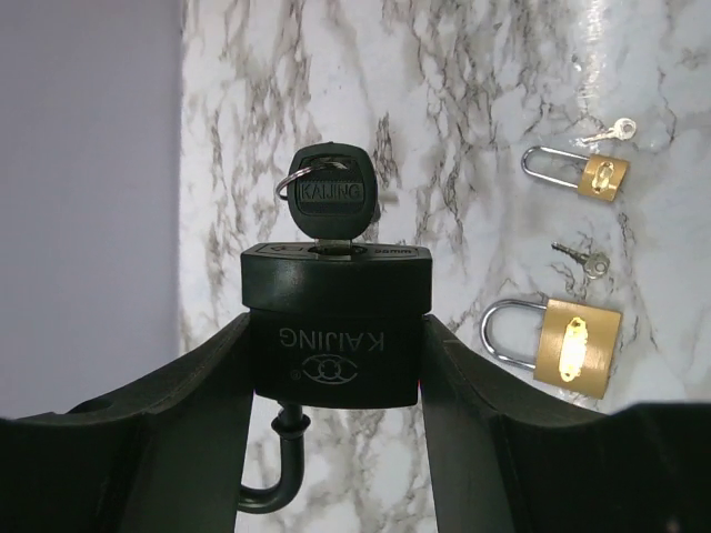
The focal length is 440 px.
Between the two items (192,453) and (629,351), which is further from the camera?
(629,351)

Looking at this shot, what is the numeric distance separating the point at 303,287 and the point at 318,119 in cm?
37.9

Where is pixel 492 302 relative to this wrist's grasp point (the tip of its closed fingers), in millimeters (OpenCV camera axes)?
(121, 8, 222)

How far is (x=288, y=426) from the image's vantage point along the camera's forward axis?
5.76 inches

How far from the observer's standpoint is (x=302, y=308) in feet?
0.409

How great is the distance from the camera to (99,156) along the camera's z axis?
52.0cm

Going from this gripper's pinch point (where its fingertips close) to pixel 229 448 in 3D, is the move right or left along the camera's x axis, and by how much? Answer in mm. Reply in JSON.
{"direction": "left", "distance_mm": 26}

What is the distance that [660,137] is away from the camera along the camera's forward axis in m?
0.299

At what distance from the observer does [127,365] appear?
57.5cm

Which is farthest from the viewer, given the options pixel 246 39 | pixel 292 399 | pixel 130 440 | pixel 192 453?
pixel 246 39

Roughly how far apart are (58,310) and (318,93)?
38.7 centimetres

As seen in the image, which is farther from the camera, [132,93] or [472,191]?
[132,93]

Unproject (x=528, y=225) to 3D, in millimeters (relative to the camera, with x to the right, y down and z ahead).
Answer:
(138, -37, 351)

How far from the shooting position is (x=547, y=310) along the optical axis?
0.334 metres

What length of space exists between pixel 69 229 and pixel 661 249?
58.5 centimetres

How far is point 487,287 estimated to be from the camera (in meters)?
0.373

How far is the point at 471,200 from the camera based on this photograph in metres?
0.376

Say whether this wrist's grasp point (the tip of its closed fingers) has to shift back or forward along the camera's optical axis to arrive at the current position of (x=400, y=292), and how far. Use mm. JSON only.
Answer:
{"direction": "back", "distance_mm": 24}

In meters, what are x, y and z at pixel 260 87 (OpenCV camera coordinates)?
(-0.115, -0.216, 0.506)

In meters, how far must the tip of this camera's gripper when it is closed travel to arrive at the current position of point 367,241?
0.293

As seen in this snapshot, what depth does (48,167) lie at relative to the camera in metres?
0.477

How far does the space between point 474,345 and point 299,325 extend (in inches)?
11.27

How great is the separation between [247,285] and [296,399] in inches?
1.49

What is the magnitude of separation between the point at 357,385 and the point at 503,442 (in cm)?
7.3

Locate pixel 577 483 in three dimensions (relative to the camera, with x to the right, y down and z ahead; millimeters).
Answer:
(24, 23, 48)

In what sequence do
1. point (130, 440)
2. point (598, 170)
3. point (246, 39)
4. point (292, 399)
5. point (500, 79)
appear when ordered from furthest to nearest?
point (246, 39) > point (500, 79) > point (598, 170) > point (292, 399) > point (130, 440)

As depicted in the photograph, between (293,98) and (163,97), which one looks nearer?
(293,98)
